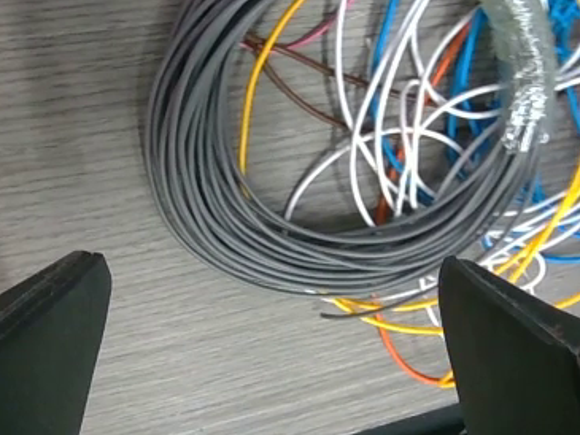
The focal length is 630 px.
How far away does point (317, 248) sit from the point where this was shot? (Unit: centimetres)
19.5 cm

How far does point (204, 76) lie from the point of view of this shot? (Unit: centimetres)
15.3 cm

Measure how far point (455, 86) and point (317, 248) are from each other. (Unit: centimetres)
6.6 cm

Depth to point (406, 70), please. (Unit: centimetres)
18.5 cm

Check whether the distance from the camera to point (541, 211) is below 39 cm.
yes

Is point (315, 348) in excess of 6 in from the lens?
yes

